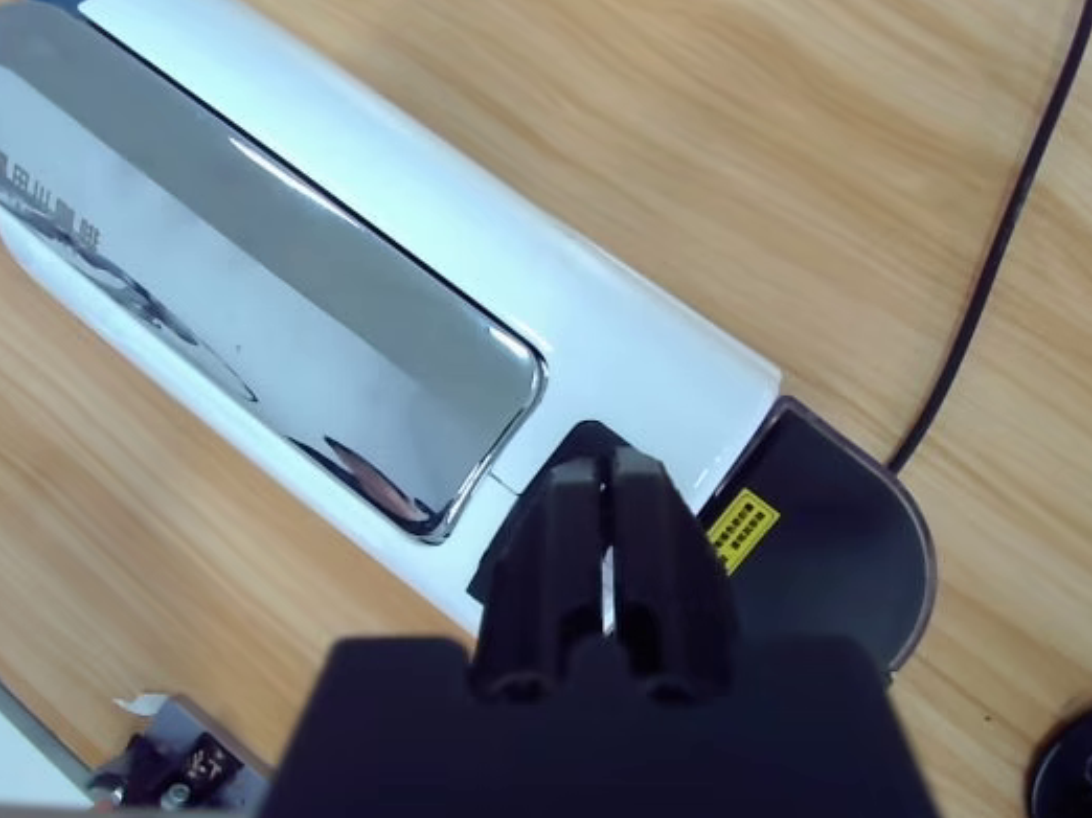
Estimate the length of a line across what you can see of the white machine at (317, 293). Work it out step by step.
Real span ≈ 8.8 cm
Endpoints: (222, 433), (427, 132)
Span in the image = √((427 - 222)² + (433 - 132)²) = 364 px
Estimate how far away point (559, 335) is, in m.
0.130
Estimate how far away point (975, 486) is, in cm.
31.2
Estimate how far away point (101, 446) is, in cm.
41.1
